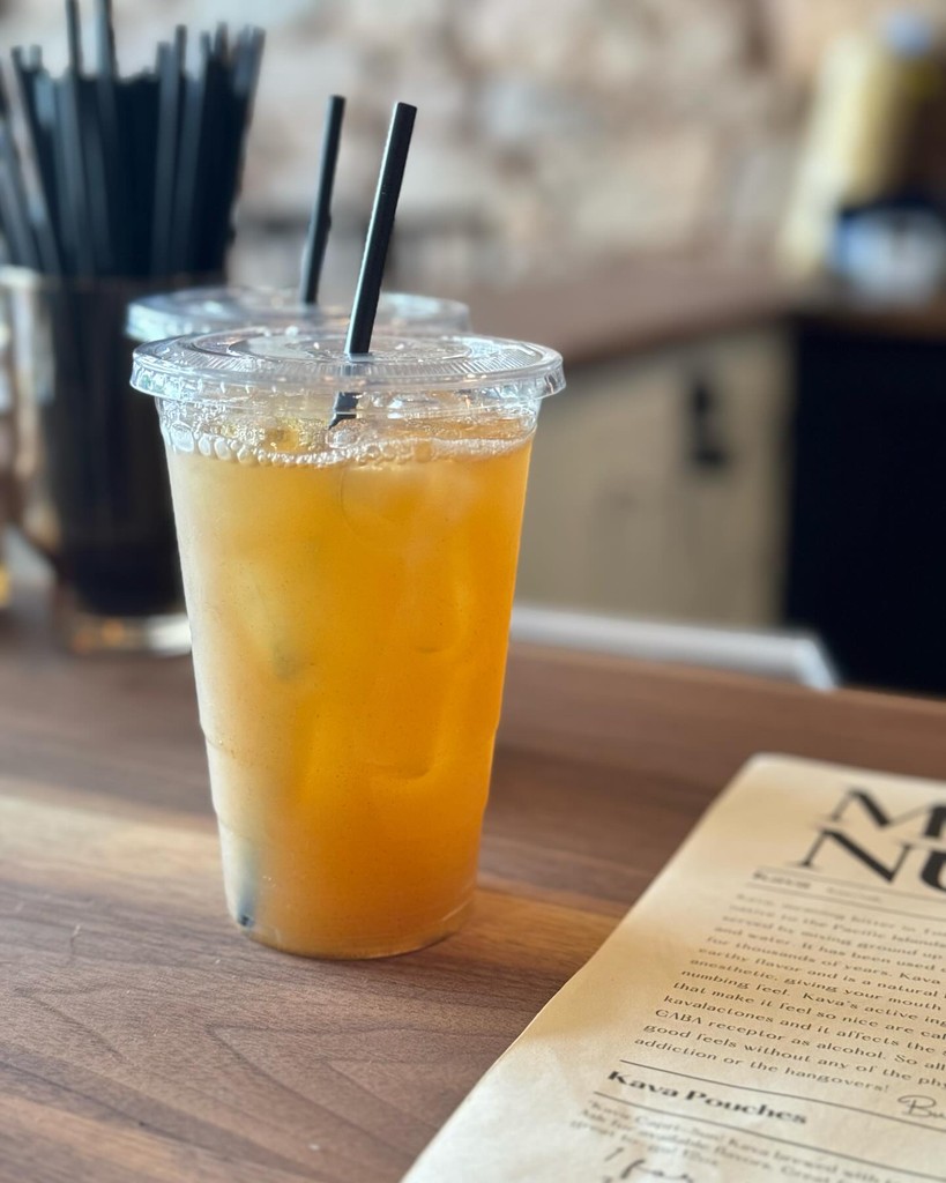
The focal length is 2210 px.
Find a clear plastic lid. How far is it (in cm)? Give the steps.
Pixel: (334, 373)
Edges: (135, 370), (560, 373)
Size in pixels = sqrt((560 - 135)**2 + (373 - 370)**2) = 425 px
Real size ~ 10.0 cm
Distance = focal length * real size / size in pixels = 2210 * 10.0 / 425 = 52.0 cm
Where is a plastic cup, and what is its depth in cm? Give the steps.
Pixel: (350, 612)
Edges: (341, 339), (350, 953)
Size in pixels = sqrt((350 - 341)**2 + (953 - 339)**2) = 614 px
Real size ~ 14.6 cm
Distance = focal length * real size / size in pixels = 2210 * 14.6 / 614 = 52.6 cm
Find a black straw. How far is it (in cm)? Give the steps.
Pixel: (377, 250)
Edges: (339, 423), (407, 103)
Size in pixels = sqrt((407 - 339)**2 + (423 - 103)**2) = 327 px
Real size ~ 7.7 cm
Distance = focal length * real size / size in pixels = 2210 * 7.7 / 327 = 52.0 cm
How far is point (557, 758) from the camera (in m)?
0.667
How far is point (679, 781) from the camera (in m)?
0.646
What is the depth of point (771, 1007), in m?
0.510
